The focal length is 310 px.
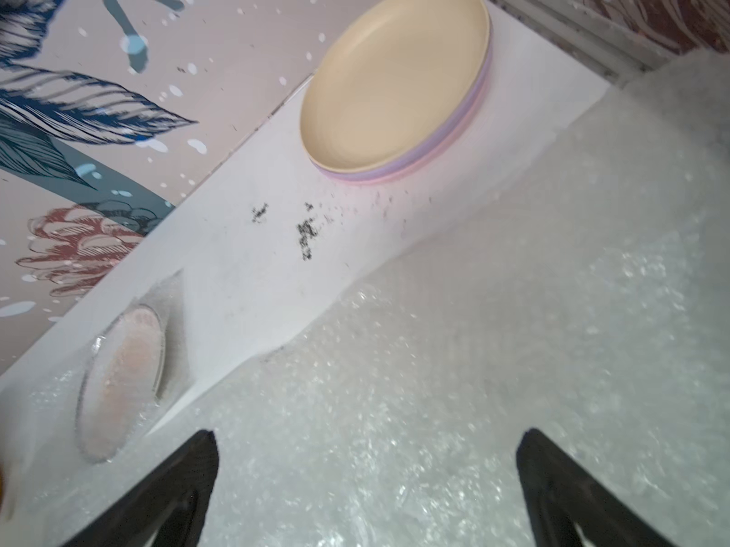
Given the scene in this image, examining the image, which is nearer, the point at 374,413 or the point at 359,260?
the point at 374,413

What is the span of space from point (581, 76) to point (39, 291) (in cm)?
86.6

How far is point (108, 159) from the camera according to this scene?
457 mm

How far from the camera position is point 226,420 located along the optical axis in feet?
1.016

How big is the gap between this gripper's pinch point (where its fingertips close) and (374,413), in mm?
153

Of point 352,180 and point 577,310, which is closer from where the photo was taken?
point 577,310

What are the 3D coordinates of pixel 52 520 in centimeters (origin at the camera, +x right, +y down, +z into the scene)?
(-39.9, 29.5, 39.9)

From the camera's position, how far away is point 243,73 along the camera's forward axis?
435mm

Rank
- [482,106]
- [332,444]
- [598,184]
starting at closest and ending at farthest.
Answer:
[598,184] < [332,444] < [482,106]

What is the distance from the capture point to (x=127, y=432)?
14.92 inches

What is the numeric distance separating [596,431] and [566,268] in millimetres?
93

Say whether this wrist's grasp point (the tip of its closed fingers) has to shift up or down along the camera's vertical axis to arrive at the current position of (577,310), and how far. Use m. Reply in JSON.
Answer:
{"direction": "up", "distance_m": 0.028}

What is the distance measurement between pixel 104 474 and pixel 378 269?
0.412 m

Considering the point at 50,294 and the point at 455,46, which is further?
the point at 50,294

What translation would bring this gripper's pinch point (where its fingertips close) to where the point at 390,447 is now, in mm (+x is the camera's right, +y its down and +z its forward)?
(18, 69, 130)

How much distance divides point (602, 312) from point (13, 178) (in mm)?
702

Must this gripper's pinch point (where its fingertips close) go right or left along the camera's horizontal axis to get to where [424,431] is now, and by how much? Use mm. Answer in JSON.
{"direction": "right", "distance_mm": 41}

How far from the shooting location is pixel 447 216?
0.861 ft

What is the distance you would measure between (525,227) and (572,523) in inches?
7.54

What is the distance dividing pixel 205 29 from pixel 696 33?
19.47 inches

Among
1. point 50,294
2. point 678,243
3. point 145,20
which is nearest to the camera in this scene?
point 678,243

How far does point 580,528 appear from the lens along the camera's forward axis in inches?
2.74

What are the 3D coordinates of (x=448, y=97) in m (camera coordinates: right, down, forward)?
(0.072, -0.140, 0.260)

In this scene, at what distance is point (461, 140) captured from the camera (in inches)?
11.01

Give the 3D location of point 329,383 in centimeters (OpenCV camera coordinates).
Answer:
(-3.1, 8.9, 26.7)

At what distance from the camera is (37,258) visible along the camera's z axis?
0.528 m

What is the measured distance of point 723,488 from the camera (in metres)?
0.146
